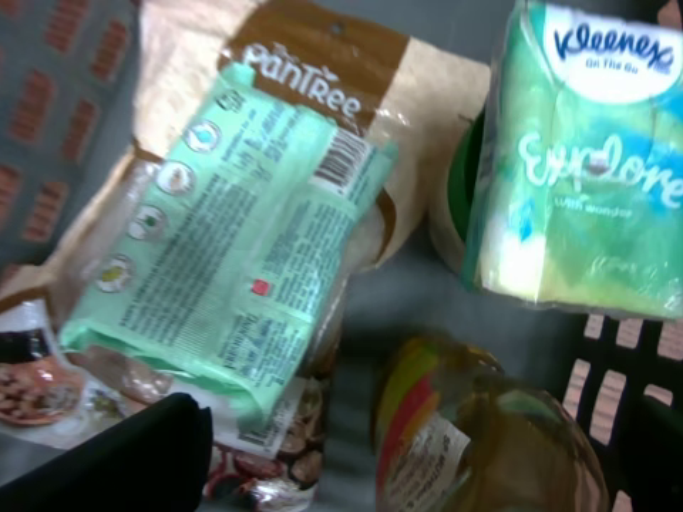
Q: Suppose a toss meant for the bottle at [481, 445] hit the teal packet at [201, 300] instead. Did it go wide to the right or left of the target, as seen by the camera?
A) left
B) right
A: A
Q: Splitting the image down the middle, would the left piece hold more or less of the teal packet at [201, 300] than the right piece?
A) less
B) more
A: B
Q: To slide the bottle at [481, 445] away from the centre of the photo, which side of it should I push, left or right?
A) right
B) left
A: B
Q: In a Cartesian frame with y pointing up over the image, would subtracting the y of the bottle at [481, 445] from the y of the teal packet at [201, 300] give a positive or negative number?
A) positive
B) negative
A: A
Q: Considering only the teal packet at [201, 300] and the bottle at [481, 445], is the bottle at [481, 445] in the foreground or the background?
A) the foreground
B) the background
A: A
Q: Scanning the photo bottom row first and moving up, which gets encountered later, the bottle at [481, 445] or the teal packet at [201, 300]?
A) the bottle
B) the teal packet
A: B
